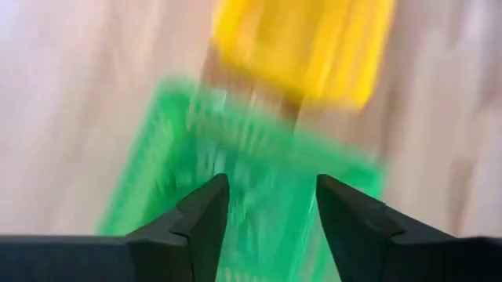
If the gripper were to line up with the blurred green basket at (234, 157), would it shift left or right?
left
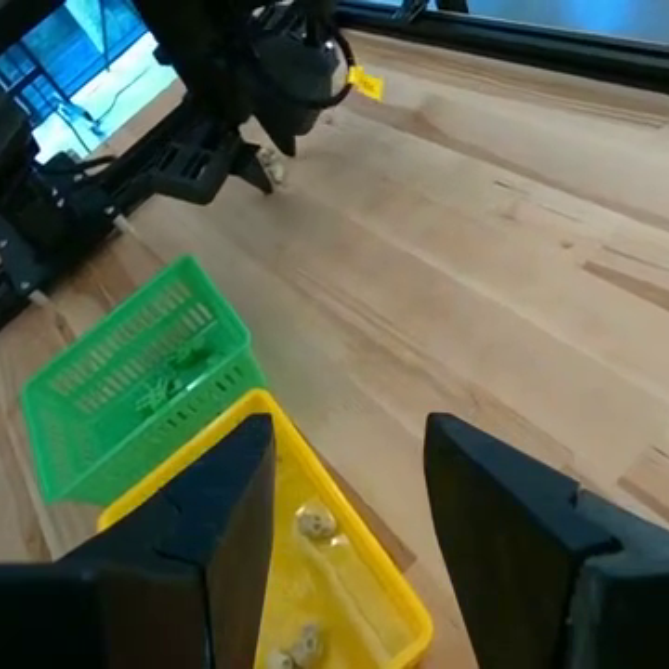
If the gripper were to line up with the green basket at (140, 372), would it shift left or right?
left
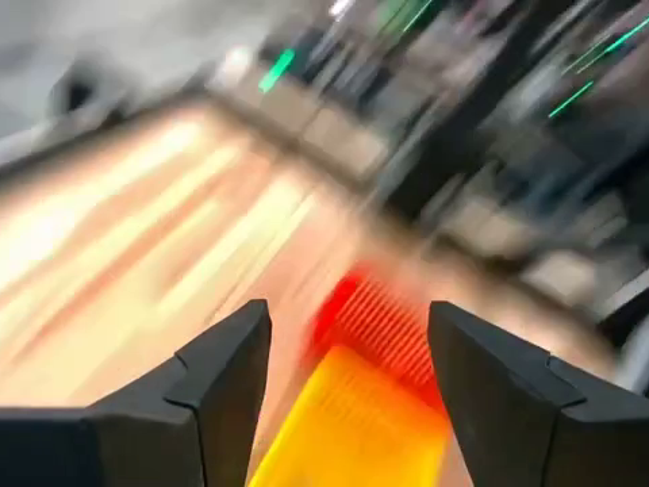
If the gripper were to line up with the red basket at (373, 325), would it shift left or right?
right
